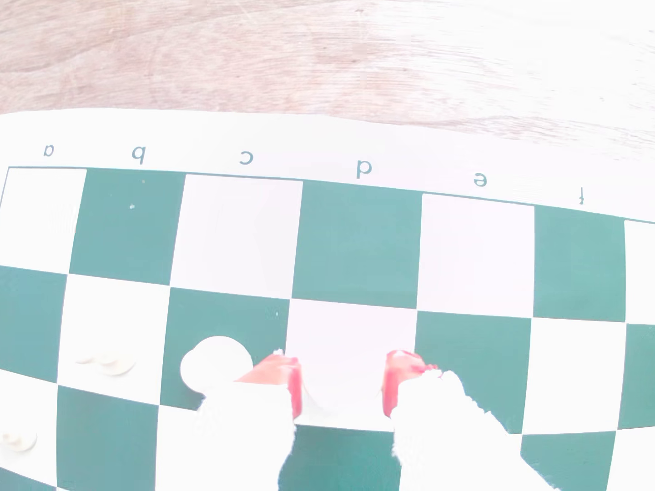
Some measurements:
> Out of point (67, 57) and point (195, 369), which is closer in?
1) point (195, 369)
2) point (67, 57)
1)
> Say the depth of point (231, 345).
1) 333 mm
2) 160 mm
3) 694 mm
2)
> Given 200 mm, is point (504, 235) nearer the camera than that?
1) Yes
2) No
1)
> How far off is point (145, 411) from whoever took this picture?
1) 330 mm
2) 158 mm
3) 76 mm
2)
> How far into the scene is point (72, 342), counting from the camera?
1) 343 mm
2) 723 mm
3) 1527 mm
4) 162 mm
4)
